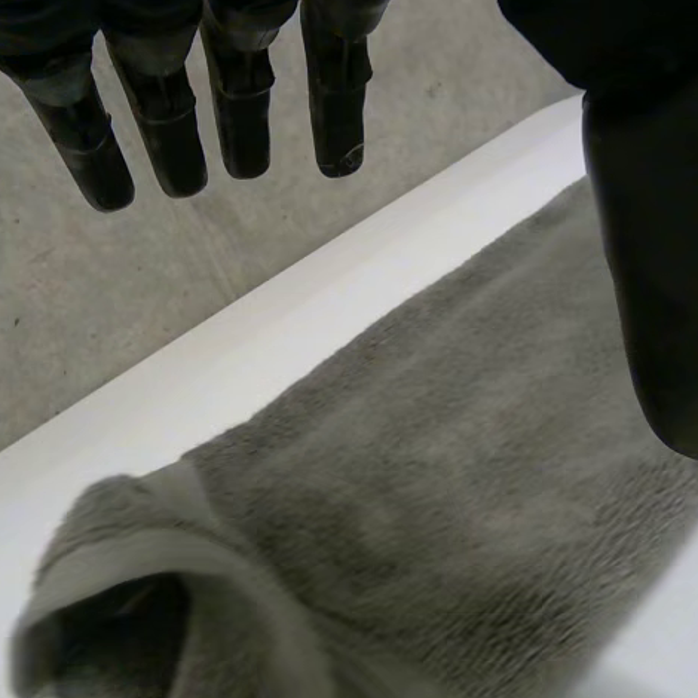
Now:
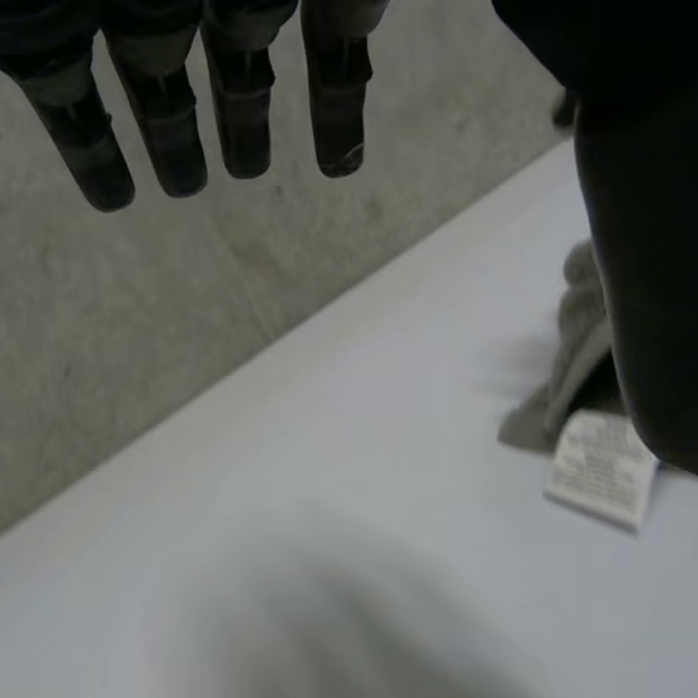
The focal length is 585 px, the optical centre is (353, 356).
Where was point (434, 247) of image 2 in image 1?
[398, 211]
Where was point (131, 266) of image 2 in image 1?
[86, 216]
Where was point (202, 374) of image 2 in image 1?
[159, 331]
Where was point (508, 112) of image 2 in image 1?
[480, 80]
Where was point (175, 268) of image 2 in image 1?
[133, 220]
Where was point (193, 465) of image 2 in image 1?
[142, 417]
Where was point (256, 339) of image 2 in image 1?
[215, 297]
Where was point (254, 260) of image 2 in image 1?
[215, 217]
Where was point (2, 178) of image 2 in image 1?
out of view
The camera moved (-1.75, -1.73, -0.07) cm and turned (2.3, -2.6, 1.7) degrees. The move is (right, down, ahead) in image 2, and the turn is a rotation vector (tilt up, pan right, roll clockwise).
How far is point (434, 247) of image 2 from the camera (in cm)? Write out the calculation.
Same point in image 1: (398, 211)
Lens distortion: small
With the camera's turn undone = (398, 211) rotated by (-2.3, 2.6, -1.7) degrees = (420, 233)
Parallax in x = 420 - 434 = -14 px
Pixels from centre = 420 - 353 = 67 px
Depth = (focal length * move right - pixels from centre * move ahead) / parallax = (585 * (-1.75) - 67 * (-0.07)) / (-14) = (-1023.75 - (-4.69)) / (-14) = -1019.06 / (-14) = 72.8 cm
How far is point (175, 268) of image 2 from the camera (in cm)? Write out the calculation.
Same point in image 1: (133, 220)
Lens distortion: small
With the camera's turn undone = (133, 220) rotated by (-2.3, 2.6, -1.7) degrees = (161, 252)
Parallax in y = 252 - 268 = -16 px
Pixels from centre = 252 - 356 = -104 px
Depth = (focal length * move down - pixels from centre * move ahead) / parallax = (585 * (-1.73) - (-104) * (-0.07)) / (-16) = (-1012.05 - 7.28) / (-16) = -1019.33 / (-16) = 63.7 cm
